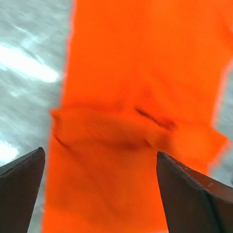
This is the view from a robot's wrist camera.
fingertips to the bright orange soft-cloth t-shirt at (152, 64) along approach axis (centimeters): 13.6
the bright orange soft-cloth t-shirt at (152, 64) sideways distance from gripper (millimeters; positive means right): +56
